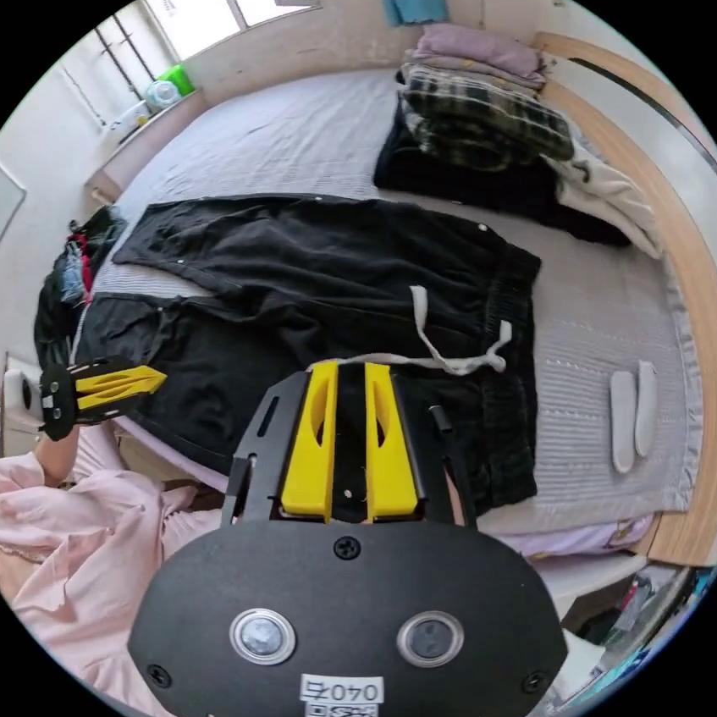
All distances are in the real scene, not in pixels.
Between pixel (x=427, y=223) and pixel (x=492, y=227), the distance is 13.6 cm.
The distance of pixel (x=503, y=195) from pixel (x=350, y=482) is about 47.3 cm.
The actual distance between pixel (x=482, y=521) and pixel (x=230, y=366) is close to 38.2 cm.
The camera sees pixel (x=482, y=521) at a depth of 21.8 cm.
In this photo, of pixel (x=350, y=482) and pixel (x=427, y=223), the more distant one is pixel (x=427, y=223).
The depth of pixel (x=230, y=366) exceeds that of pixel (x=510, y=282) by 4.3 cm.
Relative to the camera, pixel (x=492, y=227) sits at a depth of 32.3 cm.
Along the camera's viewing axis, pixel (x=503, y=195) is 29.2 cm out.
